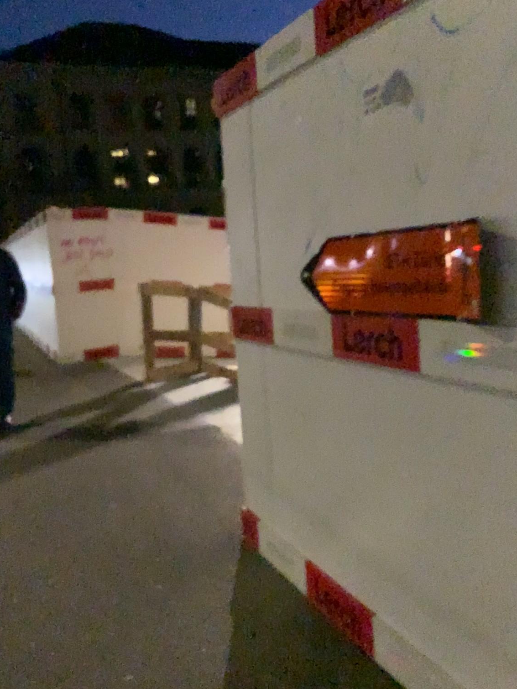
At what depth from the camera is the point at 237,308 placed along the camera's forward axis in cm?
335

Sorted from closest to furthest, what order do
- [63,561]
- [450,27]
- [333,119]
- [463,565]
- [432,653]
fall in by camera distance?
1. [450,27]
2. [463,565]
3. [432,653]
4. [333,119]
5. [63,561]

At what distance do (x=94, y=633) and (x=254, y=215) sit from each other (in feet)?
5.67

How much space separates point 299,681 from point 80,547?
5.08 feet

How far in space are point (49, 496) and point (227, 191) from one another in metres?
2.16

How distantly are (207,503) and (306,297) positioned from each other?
176cm

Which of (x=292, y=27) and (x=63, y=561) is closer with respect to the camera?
(x=292, y=27)

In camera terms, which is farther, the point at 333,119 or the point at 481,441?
the point at 333,119

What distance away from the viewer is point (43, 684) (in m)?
2.42

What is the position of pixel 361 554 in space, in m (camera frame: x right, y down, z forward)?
(0.34, 0.70, 2.48)

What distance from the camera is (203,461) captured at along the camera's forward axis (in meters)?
4.75

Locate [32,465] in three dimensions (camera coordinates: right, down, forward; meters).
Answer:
(-1.53, 0.82, 5.01)

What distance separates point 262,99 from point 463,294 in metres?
1.42

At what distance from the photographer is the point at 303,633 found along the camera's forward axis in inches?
102

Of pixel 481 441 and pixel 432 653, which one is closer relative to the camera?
pixel 481 441

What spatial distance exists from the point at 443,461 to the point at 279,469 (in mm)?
1172

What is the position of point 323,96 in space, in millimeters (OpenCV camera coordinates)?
(209, -800, 2353)

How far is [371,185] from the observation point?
2140mm

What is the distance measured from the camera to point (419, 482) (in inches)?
82.8

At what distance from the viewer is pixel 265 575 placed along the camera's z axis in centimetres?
305

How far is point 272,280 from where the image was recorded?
291 cm

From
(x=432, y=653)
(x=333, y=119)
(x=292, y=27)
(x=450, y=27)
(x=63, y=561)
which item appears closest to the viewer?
(x=450, y=27)

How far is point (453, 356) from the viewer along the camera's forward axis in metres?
1.88
